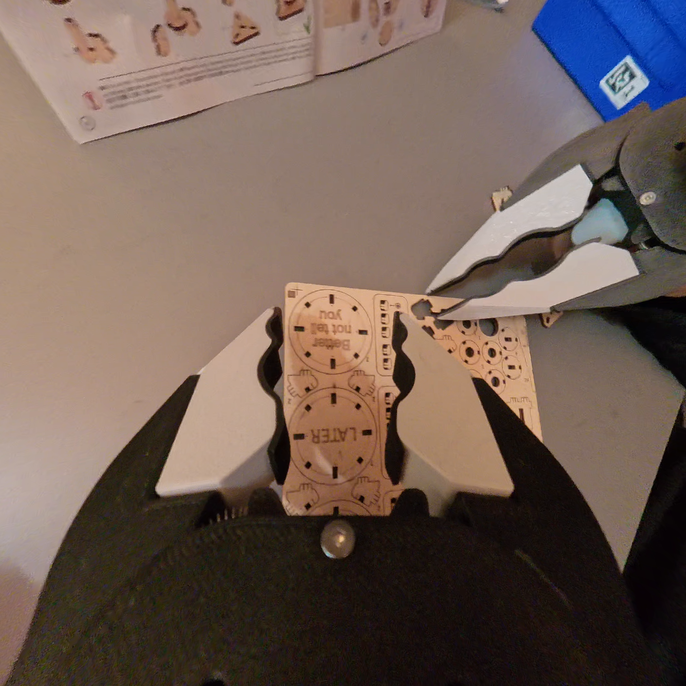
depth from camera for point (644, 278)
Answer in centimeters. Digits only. 14.6
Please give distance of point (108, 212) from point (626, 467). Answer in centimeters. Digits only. 41.7
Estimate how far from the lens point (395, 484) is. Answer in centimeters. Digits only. 16.2
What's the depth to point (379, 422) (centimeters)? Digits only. 18.2
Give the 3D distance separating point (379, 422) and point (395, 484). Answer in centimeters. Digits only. 3.6
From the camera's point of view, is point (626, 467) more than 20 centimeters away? Yes.
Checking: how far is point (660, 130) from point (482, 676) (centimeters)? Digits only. 21.7
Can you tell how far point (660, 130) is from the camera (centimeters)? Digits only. 13.5
